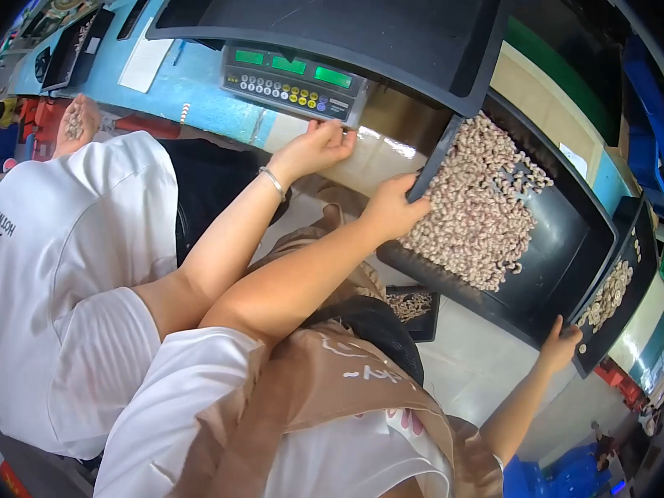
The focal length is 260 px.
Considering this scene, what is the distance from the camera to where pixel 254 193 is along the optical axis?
32.5cm

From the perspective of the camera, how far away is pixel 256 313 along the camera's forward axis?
9.99 inches

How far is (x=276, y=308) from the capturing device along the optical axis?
0.265 meters

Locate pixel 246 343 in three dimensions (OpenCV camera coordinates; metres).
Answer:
(-0.073, 0.080, 0.200)

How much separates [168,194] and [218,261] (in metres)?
0.126

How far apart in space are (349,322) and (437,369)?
1286mm

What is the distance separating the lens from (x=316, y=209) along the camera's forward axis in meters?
1.090

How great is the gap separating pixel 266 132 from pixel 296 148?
14.2cm

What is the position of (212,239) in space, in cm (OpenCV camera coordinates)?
(-15.8, -1.4, 31.5)

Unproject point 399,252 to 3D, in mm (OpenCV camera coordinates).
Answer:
(110, 5, 411)

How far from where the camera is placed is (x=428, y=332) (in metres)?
1.252

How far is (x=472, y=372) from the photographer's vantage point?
4.291 feet

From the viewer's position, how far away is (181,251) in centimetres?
34.8

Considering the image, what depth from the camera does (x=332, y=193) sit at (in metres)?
1.073

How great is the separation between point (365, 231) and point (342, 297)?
20.9 centimetres

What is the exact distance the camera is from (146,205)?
0.269 metres

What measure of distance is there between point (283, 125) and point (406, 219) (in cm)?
28.0
